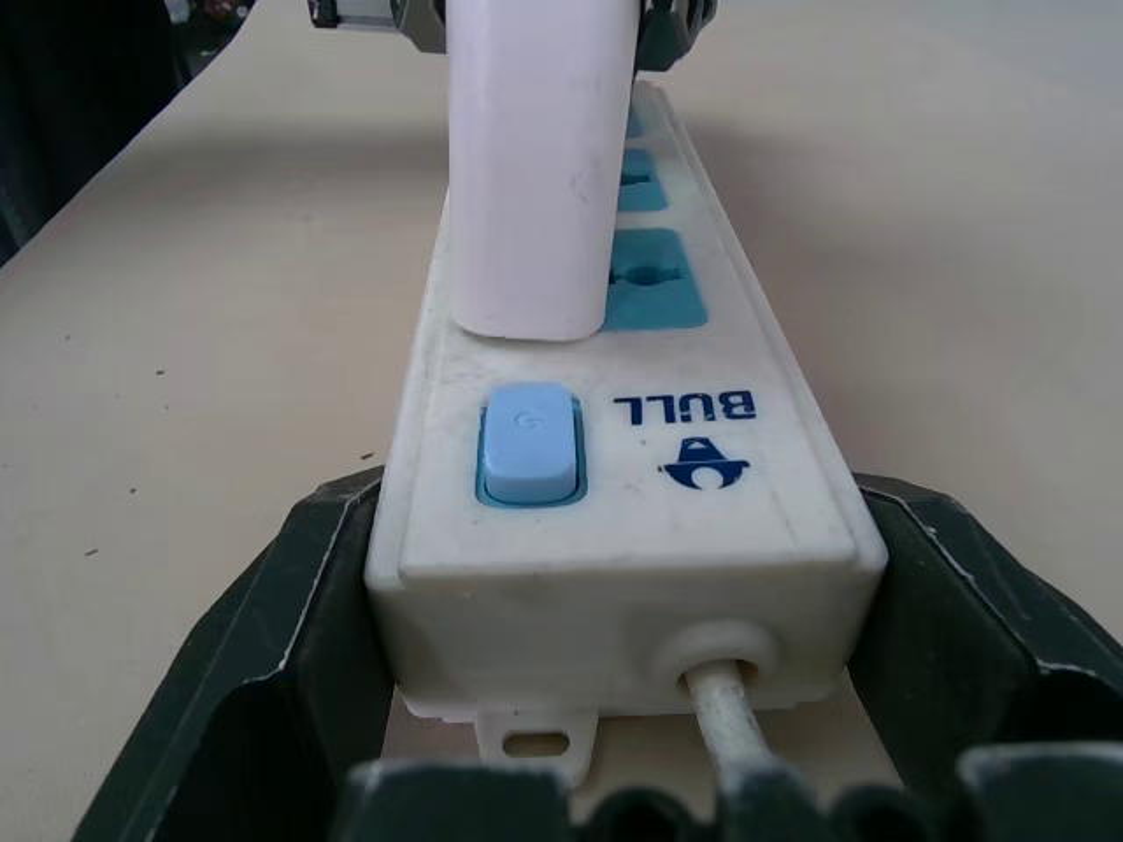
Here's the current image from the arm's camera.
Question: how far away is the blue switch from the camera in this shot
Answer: 8 centimeters

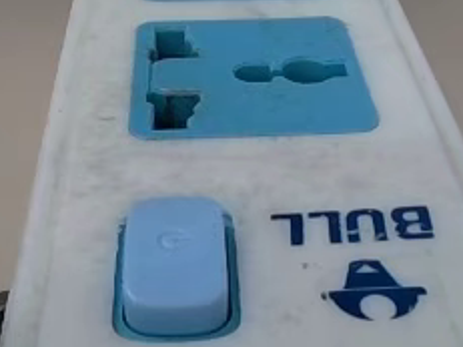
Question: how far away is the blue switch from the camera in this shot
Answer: 8 centimeters

